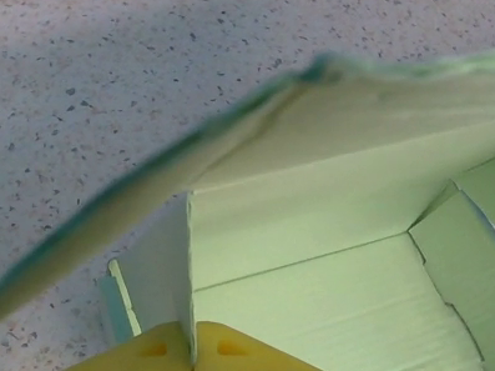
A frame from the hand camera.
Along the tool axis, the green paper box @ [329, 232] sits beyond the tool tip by 10 centimeters.
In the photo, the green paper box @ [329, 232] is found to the right of the gripper.
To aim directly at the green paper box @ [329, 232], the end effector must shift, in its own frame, down.
